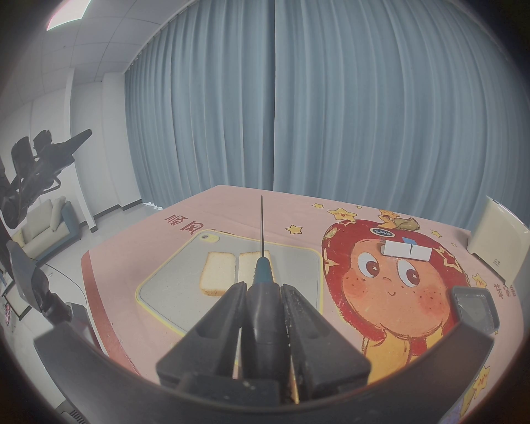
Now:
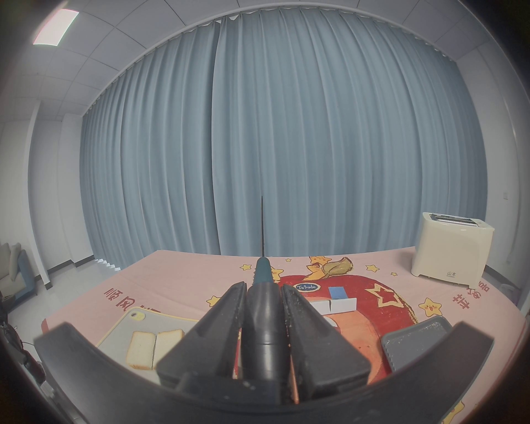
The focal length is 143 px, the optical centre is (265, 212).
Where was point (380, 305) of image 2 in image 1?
[445, 264]
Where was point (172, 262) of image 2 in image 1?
[238, 194]
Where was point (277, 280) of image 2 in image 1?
[352, 222]
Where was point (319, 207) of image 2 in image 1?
[383, 168]
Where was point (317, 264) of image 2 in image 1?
[387, 216]
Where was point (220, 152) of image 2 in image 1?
[284, 95]
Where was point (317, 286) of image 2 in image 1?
[392, 234]
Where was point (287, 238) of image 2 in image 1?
[343, 194]
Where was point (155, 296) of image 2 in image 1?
[227, 221]
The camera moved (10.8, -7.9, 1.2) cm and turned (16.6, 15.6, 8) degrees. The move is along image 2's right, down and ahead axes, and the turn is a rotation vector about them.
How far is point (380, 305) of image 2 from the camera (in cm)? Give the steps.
Match in image 1: (445, 264)
Lens distortion: too large to triangulate
Depth by eye ~ 21.6 cm
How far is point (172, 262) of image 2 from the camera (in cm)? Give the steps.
Match in image 1: (238, 194)
Lens distortion: too large to triangulate
Depth by eye ~ 45.3 cm
